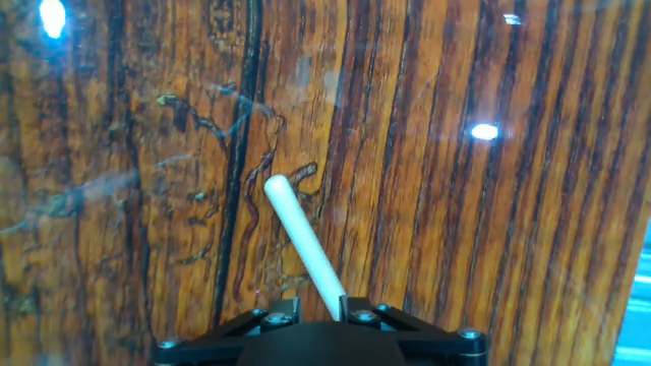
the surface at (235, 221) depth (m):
0.30
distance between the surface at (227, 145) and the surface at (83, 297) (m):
0.14
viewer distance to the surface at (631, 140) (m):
0.29
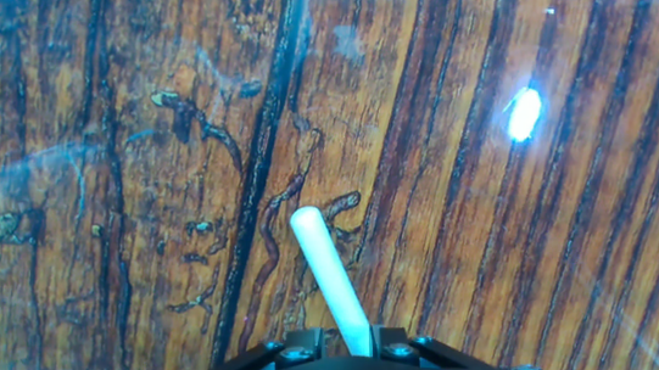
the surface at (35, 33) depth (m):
0.25
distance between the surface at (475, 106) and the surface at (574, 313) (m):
0.13
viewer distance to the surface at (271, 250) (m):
0.28
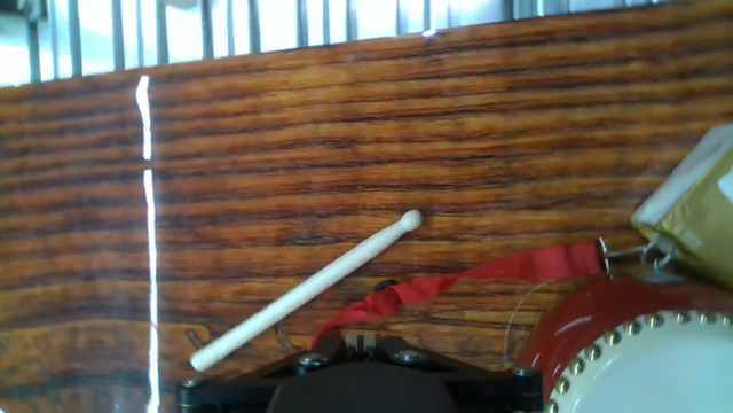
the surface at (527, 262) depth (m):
0.39
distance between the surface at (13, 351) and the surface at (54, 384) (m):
0.05
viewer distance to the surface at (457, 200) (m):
0.40
